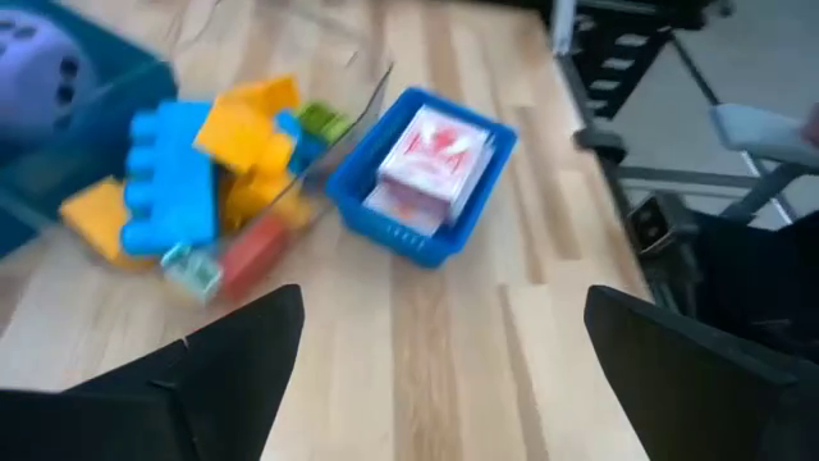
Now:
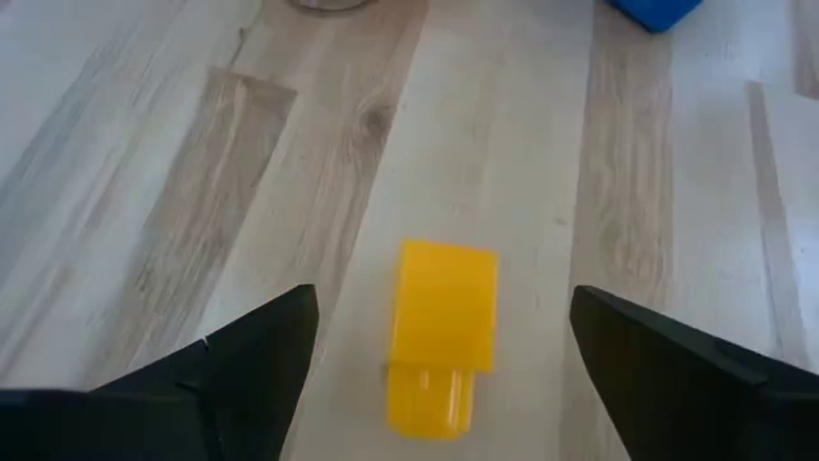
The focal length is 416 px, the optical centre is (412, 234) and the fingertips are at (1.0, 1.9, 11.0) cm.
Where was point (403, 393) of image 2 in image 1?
out of view
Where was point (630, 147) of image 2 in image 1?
[425, 364]
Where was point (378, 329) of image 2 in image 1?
out of view
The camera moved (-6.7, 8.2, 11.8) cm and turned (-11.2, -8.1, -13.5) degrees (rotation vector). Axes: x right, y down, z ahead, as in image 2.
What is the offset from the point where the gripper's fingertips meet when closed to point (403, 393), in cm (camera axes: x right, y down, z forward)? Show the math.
In image 1: out of view, so can't triangulate
Depth by eye ≈ 11.8 cm
Right of the camera = (x - centre x) · depth / focal length = (403 - 412) · 11.8 / 416 = -0.3 cm
Down from the camera = (y - centre y) · depth / focal length = (393 - 234) · 11.8 / 416 = 4.5 cm
From the fingertips = (right, down, depth) - fingertips = (-0.3, 4.5, 11.8) - (1.0, 1.9, 11.0) = (-1.3, 2.6, 0.8) cm
Between the fingers? no
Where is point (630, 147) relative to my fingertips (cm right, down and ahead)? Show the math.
In image 1: (425, 364)
Lens distortion: small
With the camera's turn undone = (425, 364) rotated by (11.2, 8.1, 13.5) degrees = (462, 287)
Shift in x = 462 - 630 = -168 px
Pixels from centre = 462 - 412 = 50 px
Depth = (focal length · move right - pixels from centre · move ahead) / shift = (416 · (-6.7) - 50 · 11.8) / (-168) = (-2787.2 - 590) / (-168) = -3377.2 / (-168) = 20.1 cm
Right of the camera = (x - centre x) · depth / focal length = (630 - 412) · 20.1 / 416 = 10.5 cm
Down from the camera = (y - centre y) · depth / focal length = (147 - 234) · 20.1 / 416 = -4.2 cm
From the fingertips = (right, down, depth) - fingertips = (10.5, -4.2, 20.1) - (1.0, 1.9, 11.0) = (9.5, -6.1, 9.1) cm
Between the fingers? no
